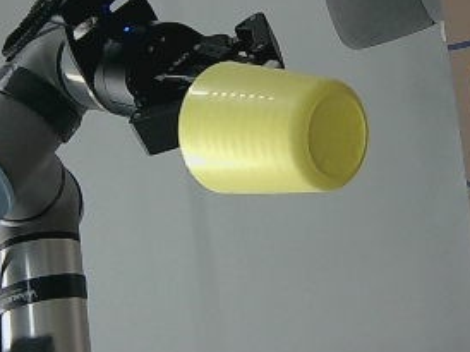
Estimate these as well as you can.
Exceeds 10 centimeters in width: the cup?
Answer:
No
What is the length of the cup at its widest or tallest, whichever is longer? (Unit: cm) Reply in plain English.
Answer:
The estimate for the length of the cup is 12.6 centimeters.
